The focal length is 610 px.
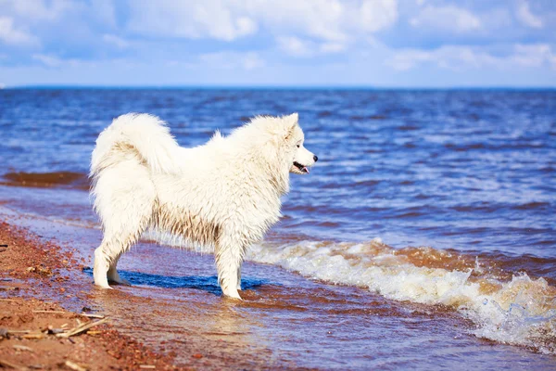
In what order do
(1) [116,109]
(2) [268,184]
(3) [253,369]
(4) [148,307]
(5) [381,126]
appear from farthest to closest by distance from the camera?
(1) [116,109], (5) [381,126], (2) [268,184], (4) [148,307], (3) [253,369]

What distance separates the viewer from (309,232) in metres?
11.8

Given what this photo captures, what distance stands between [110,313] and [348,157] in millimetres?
16553

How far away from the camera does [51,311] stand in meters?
5.50

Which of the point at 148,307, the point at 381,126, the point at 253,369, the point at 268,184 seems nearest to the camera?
the point at 253,369

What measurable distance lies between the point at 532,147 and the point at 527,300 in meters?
17.8

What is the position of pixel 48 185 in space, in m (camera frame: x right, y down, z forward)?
(-6.43, 0.01, 17.23)

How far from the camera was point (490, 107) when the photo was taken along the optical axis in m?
58.9

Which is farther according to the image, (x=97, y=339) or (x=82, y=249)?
(x=82, y=249)

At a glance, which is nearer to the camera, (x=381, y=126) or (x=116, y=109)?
(x=381, y=126)

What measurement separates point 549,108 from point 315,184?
149ft

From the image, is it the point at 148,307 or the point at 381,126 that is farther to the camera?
the point at 381,126

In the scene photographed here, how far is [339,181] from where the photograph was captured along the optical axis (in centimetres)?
1714

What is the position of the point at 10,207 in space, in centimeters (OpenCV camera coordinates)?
(-575, 47, 1322)

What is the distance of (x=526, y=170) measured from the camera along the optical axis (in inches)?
722

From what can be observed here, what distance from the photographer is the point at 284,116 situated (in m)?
7.96

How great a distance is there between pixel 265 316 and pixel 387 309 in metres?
1.60

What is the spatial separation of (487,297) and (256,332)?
3379mm

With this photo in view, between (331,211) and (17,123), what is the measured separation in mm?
27454

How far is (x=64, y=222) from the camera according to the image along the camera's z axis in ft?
40.1

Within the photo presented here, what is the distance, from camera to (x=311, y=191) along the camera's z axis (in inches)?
629

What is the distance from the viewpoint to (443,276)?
27.2 ft

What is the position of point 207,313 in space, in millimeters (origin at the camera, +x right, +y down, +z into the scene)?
(-756, 1370, 6559)
